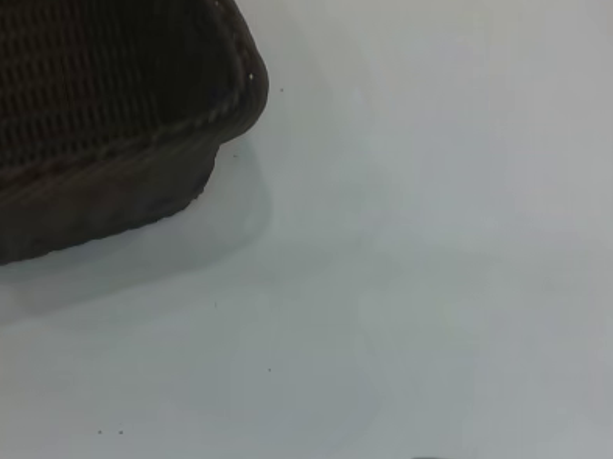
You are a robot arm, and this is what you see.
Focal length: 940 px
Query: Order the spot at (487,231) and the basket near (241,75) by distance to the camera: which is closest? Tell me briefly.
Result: The basket near (241,75) is closer.
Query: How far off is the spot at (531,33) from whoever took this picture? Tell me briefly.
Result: Maybe 62.8 cm.
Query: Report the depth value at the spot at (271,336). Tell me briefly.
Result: Roughly 48.3 cm.
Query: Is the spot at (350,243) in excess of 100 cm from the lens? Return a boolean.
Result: false
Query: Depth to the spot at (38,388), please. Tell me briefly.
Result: Somewhere near 45.4 cm.
